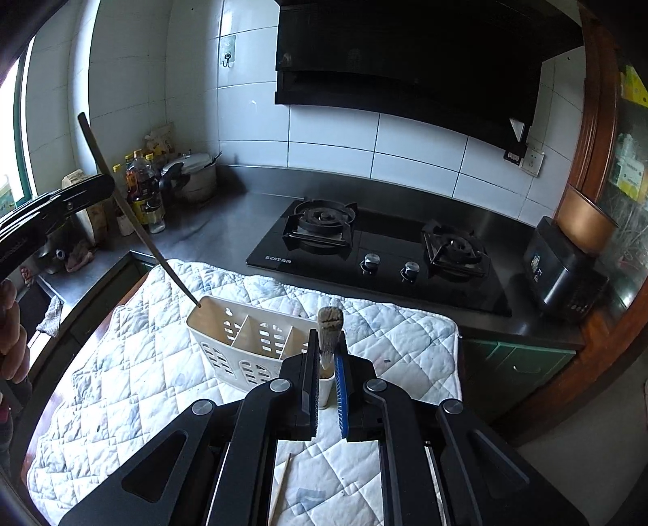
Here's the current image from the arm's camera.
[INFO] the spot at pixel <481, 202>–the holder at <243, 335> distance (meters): 0.955
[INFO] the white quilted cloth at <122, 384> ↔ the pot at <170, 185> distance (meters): 0.684
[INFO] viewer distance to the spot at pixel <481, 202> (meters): 0.808
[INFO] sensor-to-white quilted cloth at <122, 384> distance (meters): 0.311
